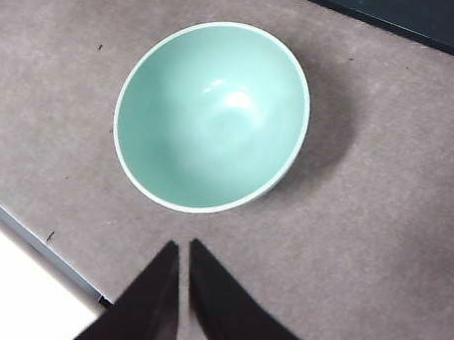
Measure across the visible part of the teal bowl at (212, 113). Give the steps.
True size ≈ 12.1 cm
Edges: (114, 117), (308, 117)
Apparent size = 308 − 114 = 194 px
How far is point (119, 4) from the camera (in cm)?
38.3
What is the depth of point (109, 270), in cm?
31.6
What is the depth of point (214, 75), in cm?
31.2
